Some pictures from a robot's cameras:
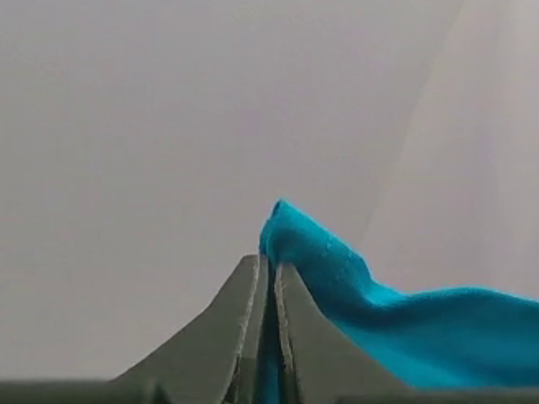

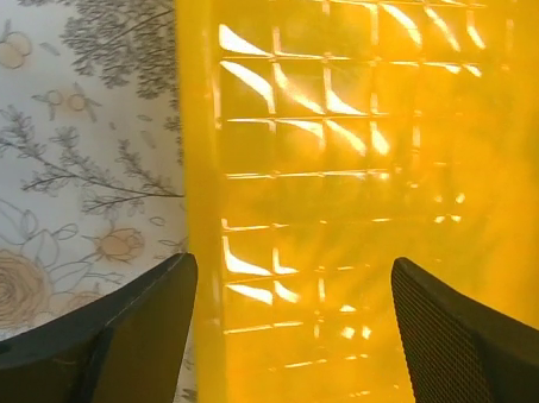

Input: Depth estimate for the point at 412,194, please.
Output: 25.2 centimetres.
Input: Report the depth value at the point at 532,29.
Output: 24.4 centimetres.
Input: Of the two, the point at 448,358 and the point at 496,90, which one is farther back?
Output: The point at 496,90.
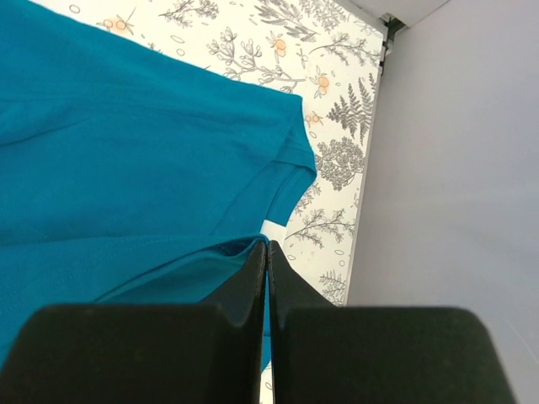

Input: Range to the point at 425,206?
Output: 31.9 centimetres.
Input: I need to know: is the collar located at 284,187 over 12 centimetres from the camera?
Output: Yes.
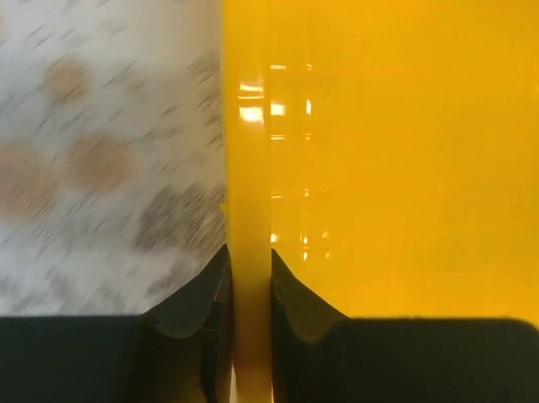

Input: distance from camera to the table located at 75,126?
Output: 16.3 centimetres.
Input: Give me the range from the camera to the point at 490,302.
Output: 21.4 centimetres.
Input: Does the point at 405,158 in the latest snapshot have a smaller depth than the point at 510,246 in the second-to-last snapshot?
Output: Yes.
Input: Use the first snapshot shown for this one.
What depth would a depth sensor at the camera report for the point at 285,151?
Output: 87.1 centimetres.
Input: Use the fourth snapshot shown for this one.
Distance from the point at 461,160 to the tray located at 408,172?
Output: 3.1 centimetres.
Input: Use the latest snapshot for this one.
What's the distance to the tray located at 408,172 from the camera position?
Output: 18.8 centimetres.
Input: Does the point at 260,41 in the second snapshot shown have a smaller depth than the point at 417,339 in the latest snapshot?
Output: No.
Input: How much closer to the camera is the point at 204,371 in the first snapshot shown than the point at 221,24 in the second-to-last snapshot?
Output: 21.4 centimetres.
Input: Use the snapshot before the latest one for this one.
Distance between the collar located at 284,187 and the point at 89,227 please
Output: 16.2 centimetres.
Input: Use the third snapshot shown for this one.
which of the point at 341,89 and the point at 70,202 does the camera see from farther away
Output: The point at 341,89.
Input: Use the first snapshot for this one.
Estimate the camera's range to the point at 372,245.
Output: 105.9 centimetres.
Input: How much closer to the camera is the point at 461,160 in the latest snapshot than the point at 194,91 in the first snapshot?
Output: 54.6 centimetres.
